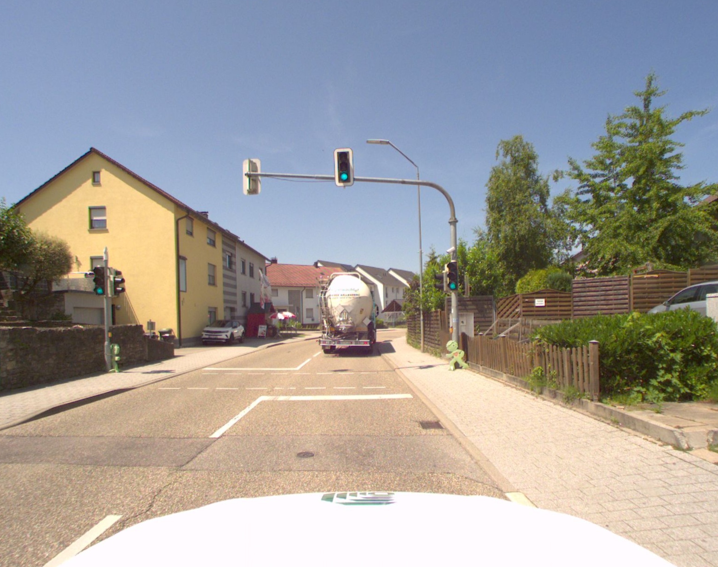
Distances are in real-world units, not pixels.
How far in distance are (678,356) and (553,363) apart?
1764 millimetres

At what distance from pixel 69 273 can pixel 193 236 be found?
12239mm

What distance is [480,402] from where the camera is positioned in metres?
7.84

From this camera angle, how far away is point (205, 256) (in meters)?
29.3

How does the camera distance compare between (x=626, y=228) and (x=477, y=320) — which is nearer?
(x=477, y=320)

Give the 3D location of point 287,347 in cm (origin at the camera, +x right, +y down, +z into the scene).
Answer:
(-445, 396, 2751)

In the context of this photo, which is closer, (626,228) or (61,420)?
(61,420)

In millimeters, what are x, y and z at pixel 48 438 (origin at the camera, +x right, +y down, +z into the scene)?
(-4277, 2111, 5964)

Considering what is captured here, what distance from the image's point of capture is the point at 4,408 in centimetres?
750

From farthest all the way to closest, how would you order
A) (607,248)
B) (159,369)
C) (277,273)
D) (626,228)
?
(277,273) > (626,228) > (607,248) > (159,369)

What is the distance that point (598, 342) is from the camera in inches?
259

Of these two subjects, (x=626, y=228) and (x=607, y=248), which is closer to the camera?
(x=607, y=248)

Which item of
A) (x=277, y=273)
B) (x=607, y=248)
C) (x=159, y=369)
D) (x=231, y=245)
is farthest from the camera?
(x=277, y=273)

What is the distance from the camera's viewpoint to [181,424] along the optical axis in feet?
22.4

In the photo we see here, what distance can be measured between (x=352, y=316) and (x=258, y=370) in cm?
644

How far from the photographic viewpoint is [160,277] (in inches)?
961

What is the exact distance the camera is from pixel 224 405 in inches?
333

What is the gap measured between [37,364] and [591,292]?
16.9 metres

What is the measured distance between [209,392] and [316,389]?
96.5 inches

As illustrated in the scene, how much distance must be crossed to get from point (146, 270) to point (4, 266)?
1260 cm

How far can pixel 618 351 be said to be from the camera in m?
6.53

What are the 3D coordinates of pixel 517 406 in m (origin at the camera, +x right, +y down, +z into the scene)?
(2.57, 1.98, 7.20)

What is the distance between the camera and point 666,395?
6.31 metres
